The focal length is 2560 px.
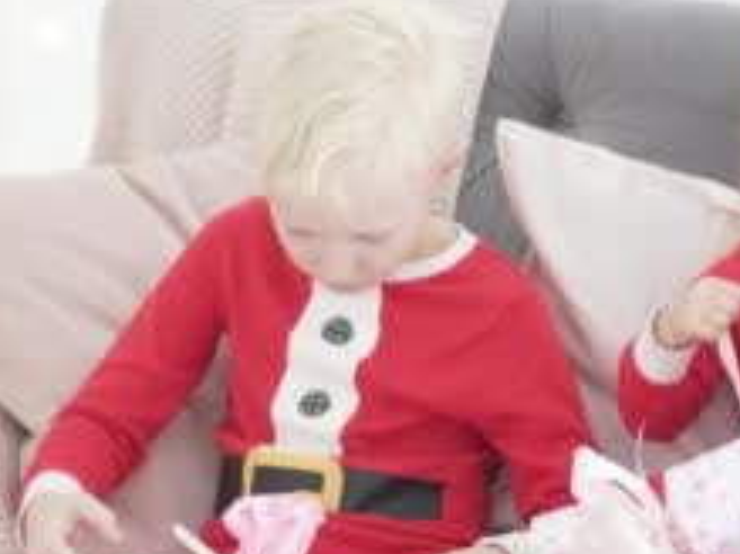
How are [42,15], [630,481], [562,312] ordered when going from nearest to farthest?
[630,481] < [562,312] < [42,15]

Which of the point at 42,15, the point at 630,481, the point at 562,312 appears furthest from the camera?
the point at 42,15

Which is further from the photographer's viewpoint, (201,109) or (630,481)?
(201,109)

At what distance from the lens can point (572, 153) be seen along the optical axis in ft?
7.12

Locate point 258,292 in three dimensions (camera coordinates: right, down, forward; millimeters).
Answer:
(-89, 12, 2056)

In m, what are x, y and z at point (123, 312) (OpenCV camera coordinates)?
(-0.21, 0.03, 2.18)

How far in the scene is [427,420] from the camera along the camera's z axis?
2.01 m

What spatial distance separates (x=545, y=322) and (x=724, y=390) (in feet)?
0.54

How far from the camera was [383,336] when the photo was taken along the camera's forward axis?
2.01 metres

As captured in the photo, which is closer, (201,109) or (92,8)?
(201,109)

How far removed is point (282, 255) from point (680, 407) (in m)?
0.34

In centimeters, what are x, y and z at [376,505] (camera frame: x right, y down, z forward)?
(1, 18, 200)

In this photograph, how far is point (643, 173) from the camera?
2.16 m

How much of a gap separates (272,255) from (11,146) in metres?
1.03

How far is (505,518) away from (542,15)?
19.9 inches

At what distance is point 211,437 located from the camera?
2.15 m

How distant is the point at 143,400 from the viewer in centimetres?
207

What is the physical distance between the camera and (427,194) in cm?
199

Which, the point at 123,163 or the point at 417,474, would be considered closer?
the point at 417,474

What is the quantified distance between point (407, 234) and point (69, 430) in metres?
0.32

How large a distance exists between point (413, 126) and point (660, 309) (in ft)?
0.88

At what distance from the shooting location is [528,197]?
7.07ft

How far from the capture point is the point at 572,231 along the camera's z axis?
214 cm
